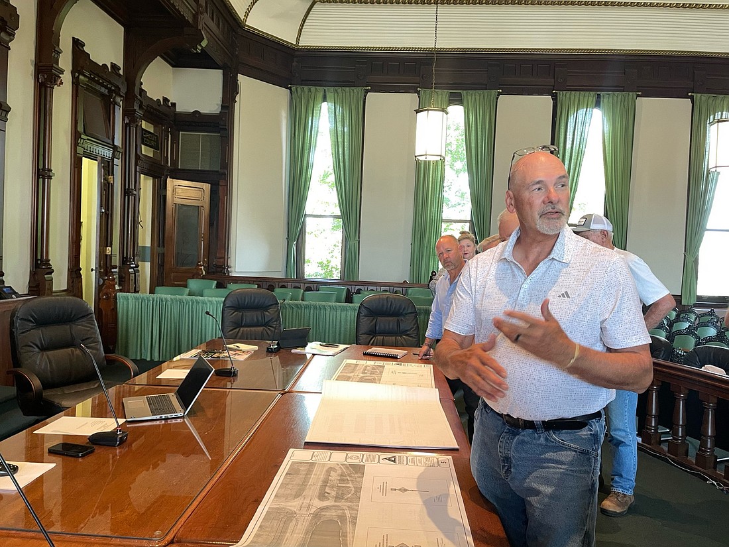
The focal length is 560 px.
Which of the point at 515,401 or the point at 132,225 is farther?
the point at 132,225

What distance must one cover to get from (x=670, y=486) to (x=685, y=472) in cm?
24

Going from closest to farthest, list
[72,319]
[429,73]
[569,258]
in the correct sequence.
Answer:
[569,258], [72,319], [429,73]

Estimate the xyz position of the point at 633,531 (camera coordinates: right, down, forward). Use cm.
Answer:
(132, 127, 277)

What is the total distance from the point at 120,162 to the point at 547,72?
6.97 metres

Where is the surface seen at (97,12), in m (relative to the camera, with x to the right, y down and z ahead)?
(-3.19, -3.11, 6.72)

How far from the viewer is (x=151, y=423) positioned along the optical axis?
6.35 ft

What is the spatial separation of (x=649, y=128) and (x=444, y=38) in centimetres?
379

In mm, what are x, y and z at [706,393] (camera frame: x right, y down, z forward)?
(1908, 668, 3135)

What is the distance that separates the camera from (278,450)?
167 centimetres

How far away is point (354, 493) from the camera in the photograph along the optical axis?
1.35 metres

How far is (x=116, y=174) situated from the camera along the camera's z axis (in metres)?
7.25

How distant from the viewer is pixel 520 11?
9336 millimetres

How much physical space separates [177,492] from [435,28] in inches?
377

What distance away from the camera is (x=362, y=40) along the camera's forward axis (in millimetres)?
9680

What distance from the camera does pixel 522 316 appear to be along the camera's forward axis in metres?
1.16

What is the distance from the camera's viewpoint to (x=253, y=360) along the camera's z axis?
317 cm

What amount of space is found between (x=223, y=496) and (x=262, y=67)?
29.7 feet

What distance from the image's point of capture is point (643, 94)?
9.51 m

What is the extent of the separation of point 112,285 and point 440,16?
22.5ft

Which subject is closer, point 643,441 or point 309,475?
point 309,475

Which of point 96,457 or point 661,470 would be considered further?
point 661,470

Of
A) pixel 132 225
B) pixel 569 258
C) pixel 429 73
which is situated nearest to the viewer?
pixel 569 258
